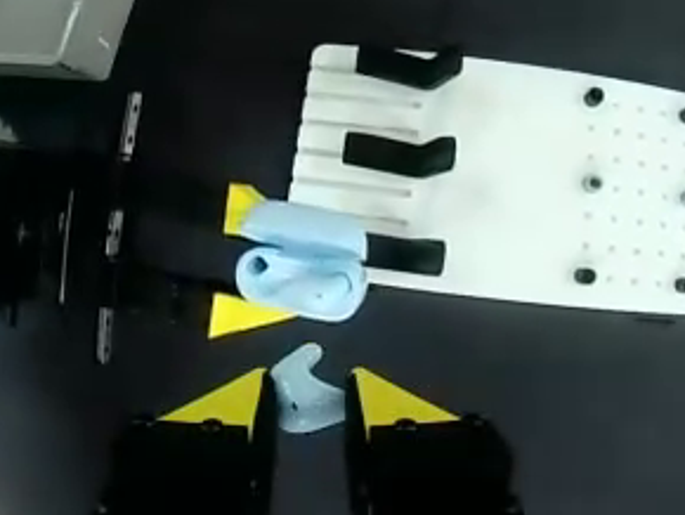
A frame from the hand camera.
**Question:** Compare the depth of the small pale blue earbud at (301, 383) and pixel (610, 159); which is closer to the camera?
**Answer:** the small pale blue earbud at (301, 383)

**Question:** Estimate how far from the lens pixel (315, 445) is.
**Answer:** 32.3 cm

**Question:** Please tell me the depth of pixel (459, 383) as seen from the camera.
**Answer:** 31.2 cm

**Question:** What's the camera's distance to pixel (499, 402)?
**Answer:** 30.7 cm

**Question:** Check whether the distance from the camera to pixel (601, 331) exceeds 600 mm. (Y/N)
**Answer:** N

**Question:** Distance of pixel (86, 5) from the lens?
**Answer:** 29.3 cm

